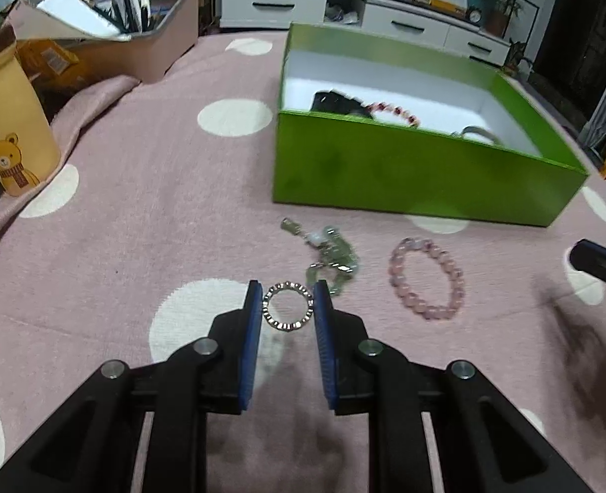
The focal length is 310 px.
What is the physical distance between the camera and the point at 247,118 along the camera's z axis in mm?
267

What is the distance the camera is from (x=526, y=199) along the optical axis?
0.203 metres

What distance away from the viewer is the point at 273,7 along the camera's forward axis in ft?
4.311

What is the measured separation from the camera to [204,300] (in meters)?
0.163

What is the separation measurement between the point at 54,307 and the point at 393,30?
2024 millimetres

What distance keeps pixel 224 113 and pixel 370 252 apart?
191 mm

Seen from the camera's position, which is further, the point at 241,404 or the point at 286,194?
the point at 286,194

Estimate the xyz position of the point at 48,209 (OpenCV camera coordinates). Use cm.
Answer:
(-19.8, -2.3, 17.7)

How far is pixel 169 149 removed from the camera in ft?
0.753

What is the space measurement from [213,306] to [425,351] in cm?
12.3

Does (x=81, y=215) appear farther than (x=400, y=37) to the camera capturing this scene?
No

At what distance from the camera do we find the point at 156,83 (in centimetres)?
29.7

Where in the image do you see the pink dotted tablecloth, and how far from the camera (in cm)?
(166, 174), 21.4 cm

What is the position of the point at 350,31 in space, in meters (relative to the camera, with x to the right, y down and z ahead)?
(0.056, -0.230, 0.270)

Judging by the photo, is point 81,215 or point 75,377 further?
point 81,215

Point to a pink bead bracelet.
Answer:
[427, 277]

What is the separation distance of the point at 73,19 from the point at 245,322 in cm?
31.6

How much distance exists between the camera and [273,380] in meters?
0.144

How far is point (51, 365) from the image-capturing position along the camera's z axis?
120 mm

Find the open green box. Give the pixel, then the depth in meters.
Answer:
[415, 174], 0.185 meters

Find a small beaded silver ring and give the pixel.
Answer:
(287, 306)
